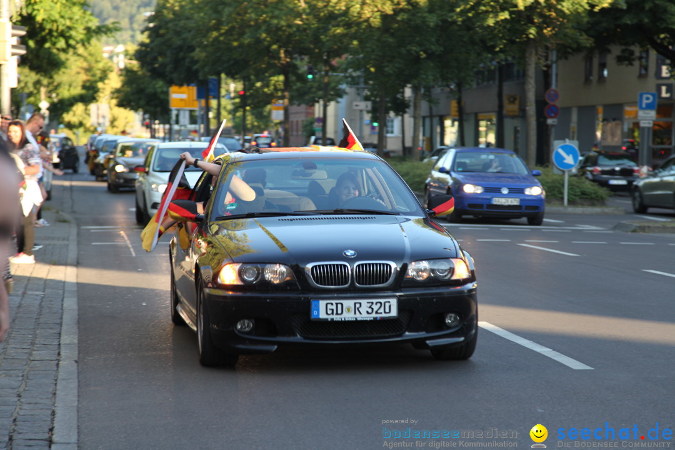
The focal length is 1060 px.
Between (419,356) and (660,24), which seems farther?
(660,24)

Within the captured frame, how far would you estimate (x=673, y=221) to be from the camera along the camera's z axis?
2205 centimetres

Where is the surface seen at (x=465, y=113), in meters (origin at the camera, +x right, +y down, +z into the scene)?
(8.64, -7.54, 71.88)

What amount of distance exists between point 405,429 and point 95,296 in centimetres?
616

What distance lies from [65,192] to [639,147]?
2552 centimetres

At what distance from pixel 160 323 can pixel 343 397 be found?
131 inches

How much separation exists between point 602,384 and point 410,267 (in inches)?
52.2

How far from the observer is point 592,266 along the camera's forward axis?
527 inches

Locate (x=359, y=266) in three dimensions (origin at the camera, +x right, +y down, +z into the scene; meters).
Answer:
(0.13, 0.25, 6.41)

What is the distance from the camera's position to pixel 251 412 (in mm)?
5633

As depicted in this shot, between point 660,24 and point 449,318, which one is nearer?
point 449,318

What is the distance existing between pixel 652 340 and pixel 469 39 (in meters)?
30.4

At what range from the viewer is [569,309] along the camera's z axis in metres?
9.50

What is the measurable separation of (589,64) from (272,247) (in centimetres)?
4917

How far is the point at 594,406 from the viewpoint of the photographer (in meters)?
5.70

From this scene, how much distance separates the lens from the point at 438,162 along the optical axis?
23938mm

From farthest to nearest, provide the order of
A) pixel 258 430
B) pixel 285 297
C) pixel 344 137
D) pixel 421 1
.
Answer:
1. pixel 421 1
2. pixel 344 137
3. pixel 285 297
4. pixel 258 430

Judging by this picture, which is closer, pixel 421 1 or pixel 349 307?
pixel 349 307

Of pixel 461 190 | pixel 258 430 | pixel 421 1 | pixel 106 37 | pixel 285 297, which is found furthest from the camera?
pixel 421 1

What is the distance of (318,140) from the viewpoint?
66500 mm

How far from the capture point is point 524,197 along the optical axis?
835 inches

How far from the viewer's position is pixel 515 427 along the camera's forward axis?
5.26 meters

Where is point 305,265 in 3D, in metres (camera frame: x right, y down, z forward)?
(-0.19, 0.24, 6.38)
